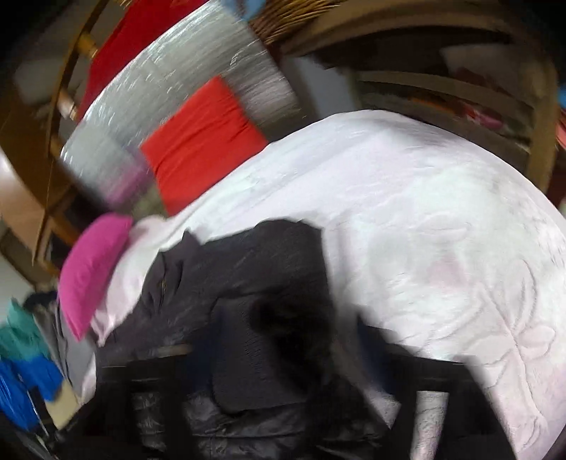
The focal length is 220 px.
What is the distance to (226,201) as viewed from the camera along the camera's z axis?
42.5cm

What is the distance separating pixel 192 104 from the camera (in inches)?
22.62

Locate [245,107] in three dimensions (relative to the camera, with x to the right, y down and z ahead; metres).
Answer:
(-0.150, -0.517, 0.663)

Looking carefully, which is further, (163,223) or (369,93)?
(369,93)

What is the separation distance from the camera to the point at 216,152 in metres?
0.572

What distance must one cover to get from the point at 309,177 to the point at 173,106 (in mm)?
682

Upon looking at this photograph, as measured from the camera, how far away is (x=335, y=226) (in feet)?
0.777

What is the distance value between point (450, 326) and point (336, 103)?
34.55 inches

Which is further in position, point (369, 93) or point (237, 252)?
point (369, 93)

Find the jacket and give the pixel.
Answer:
(247, 283)

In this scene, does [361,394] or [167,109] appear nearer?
[361,394]

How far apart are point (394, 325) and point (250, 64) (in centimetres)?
83.9

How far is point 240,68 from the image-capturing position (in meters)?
0.553

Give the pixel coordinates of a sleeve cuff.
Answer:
(255, 360)

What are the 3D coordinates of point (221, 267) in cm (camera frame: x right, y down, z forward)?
(-8.1, 2.3, 26.1)

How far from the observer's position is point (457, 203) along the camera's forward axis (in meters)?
0.170

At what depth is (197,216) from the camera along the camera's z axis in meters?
0.456

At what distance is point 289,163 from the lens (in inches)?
15.32

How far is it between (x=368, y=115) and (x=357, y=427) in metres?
0.491
